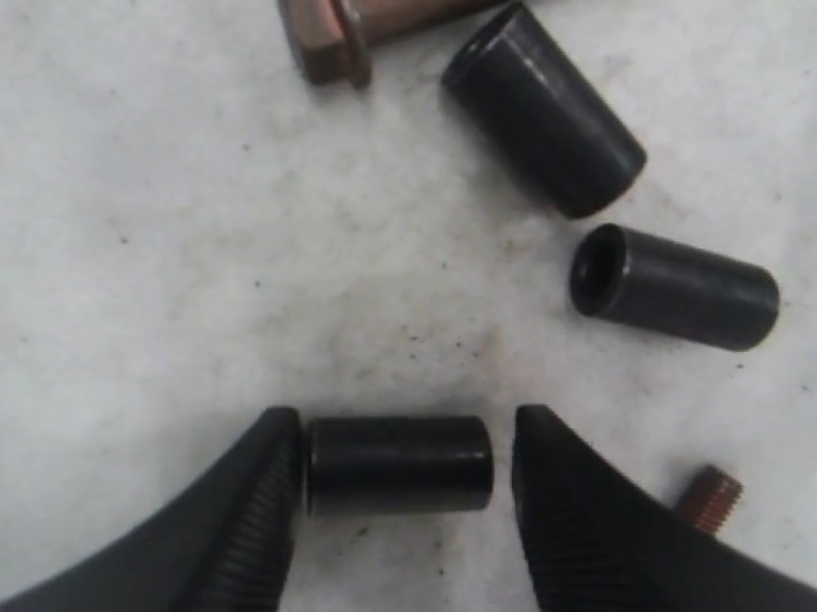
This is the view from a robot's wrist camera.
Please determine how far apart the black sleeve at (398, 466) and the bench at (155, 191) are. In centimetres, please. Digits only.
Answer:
6.5
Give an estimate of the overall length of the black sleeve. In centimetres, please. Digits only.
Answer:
3.5
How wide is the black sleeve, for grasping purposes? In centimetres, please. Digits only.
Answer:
1.7
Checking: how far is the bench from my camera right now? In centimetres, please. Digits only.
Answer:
10.8
